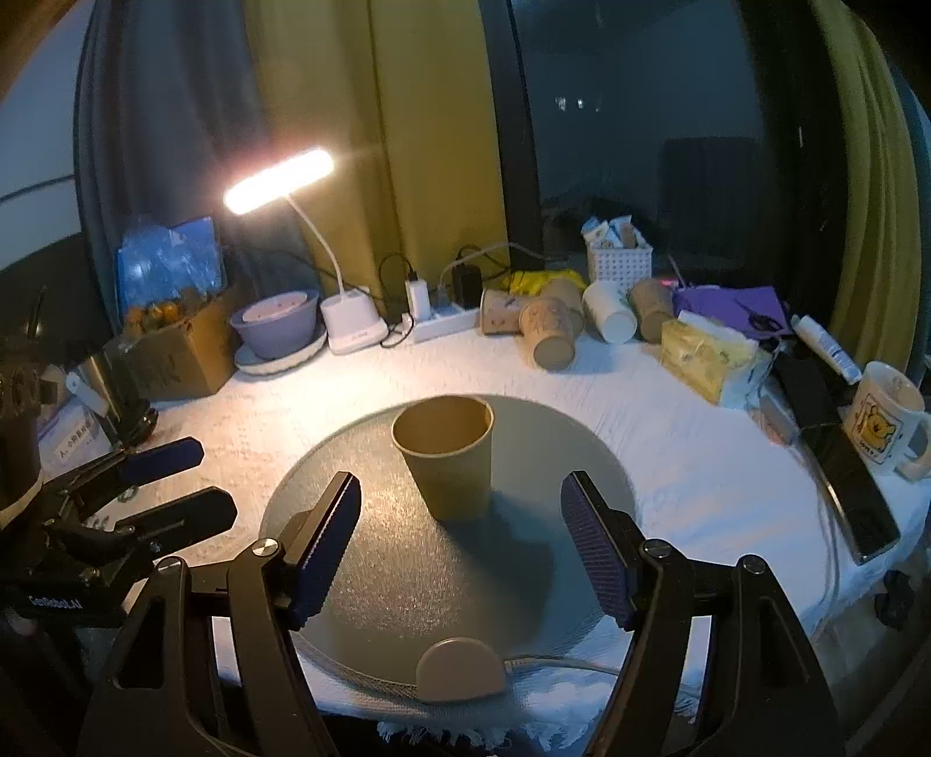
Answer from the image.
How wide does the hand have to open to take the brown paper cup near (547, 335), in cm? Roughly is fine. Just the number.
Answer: 6
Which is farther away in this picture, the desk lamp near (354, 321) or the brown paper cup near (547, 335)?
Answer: desk lamp
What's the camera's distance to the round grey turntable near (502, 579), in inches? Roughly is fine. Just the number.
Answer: 8
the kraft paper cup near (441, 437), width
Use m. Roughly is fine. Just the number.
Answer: 0.06
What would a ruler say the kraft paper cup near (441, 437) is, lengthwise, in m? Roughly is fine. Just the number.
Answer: 0.09
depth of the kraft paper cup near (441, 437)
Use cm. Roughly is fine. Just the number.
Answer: 27
